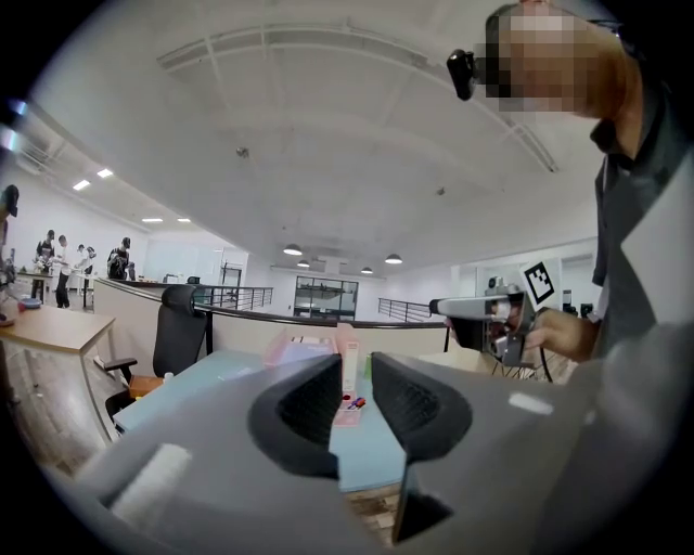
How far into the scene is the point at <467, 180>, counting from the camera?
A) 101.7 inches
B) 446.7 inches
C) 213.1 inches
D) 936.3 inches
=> A
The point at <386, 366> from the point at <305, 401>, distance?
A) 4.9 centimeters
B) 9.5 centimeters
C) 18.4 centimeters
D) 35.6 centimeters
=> A
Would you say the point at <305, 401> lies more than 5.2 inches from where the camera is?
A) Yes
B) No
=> B
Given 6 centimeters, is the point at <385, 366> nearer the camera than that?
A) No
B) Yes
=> A
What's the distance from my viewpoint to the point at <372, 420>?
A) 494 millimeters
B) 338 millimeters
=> A
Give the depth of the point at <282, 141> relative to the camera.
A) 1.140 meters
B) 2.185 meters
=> B
